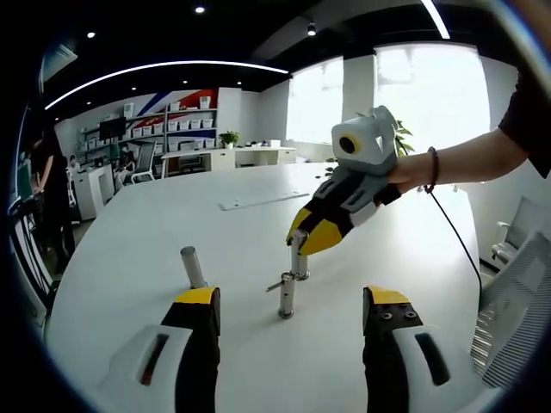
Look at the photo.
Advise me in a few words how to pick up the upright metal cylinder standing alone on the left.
Grip its sides gently, lift straight up
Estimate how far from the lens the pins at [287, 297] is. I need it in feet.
0.6 feet
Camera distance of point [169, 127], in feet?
12.6 feet
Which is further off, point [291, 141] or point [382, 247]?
point [291, 141]
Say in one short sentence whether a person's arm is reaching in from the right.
Yes, an arm reaches in from the right.
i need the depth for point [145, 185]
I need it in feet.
2.2 feet
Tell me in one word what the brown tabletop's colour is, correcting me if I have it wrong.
White
